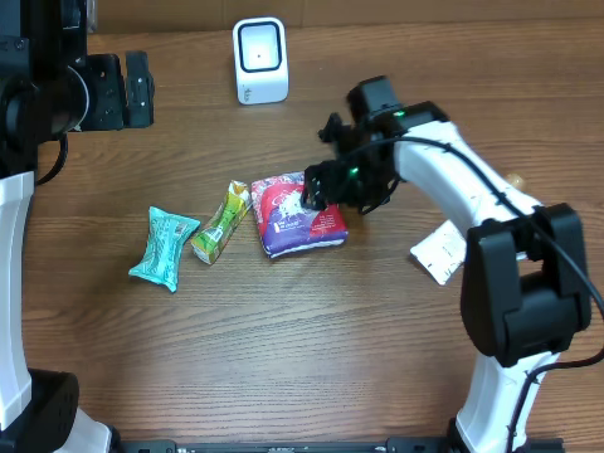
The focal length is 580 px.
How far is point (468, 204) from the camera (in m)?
0.526
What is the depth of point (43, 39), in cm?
41.0
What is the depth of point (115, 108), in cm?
51.5
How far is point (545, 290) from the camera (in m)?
0.503
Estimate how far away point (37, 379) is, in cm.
47.2
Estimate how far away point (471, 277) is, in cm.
50.6
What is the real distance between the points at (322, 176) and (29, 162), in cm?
50.1
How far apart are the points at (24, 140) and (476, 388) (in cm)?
51.7
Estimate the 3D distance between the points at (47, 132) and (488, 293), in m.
0.375
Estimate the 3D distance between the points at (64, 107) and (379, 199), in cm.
51.5
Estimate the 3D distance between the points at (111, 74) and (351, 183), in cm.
40.1
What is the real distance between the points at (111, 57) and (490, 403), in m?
0.503
